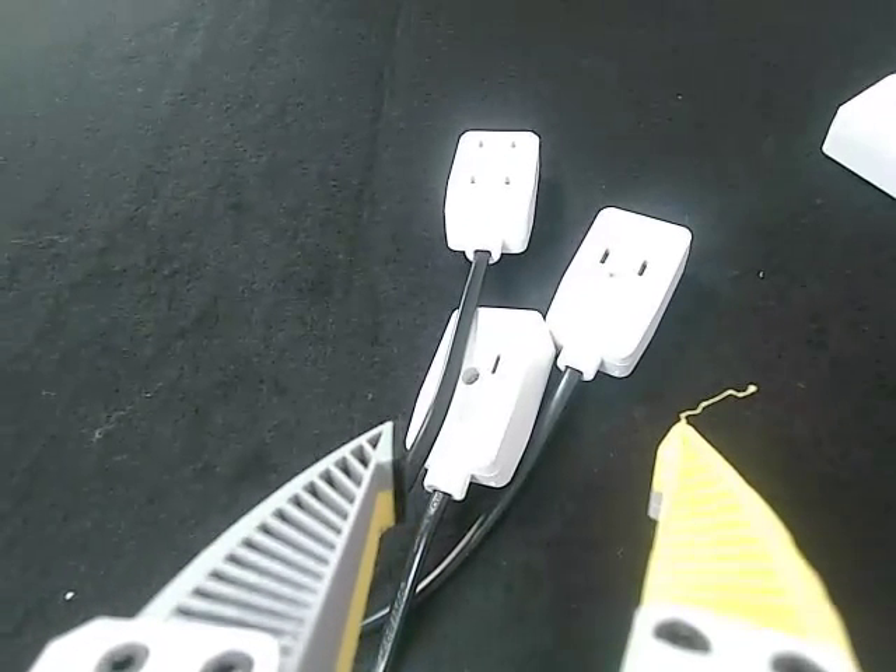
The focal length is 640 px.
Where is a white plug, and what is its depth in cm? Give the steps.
Pixel: (623, 273)
Opposite edges: (567, 271), (661, 316)
Apparent size = √((661 − 567)² + (316 − 271)²) = 104 px
True size ≈ 3.0 cm
Depth = focal length × true size / apparent size = 640 × 3.0 / 104 = 18.5 cm
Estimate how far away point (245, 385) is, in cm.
20.8
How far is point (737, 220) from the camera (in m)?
0.21
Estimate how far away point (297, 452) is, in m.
0.19
